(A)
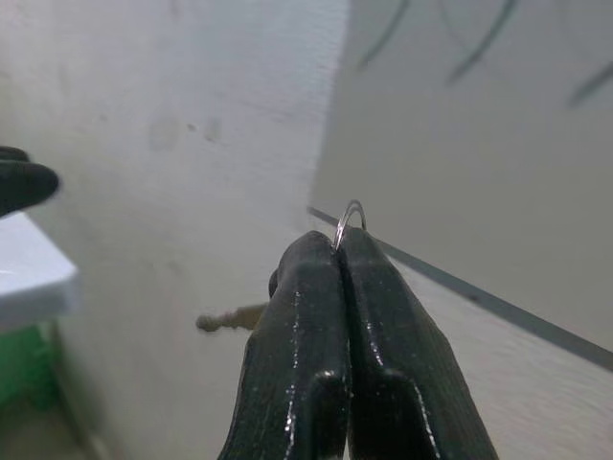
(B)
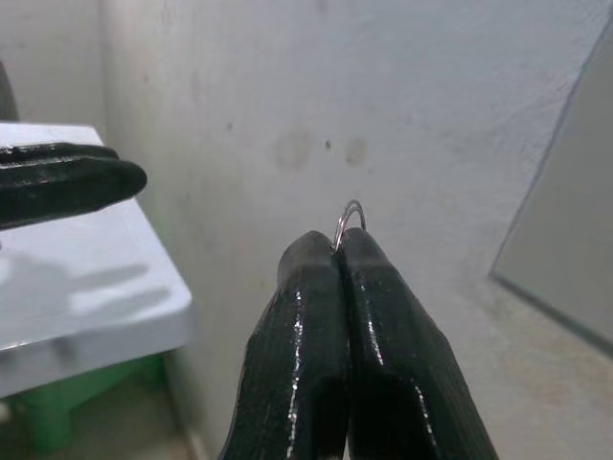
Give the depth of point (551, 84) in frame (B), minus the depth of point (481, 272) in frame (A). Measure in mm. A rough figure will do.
-39 millimetres

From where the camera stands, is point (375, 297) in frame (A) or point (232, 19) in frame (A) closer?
point (375, 297) in frame (A)

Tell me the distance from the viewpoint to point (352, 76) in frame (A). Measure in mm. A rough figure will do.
266 millimetres

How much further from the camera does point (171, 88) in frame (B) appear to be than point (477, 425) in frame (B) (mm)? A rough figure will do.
723 millimetres

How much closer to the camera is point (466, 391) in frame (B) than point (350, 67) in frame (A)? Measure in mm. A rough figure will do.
206 millimetres

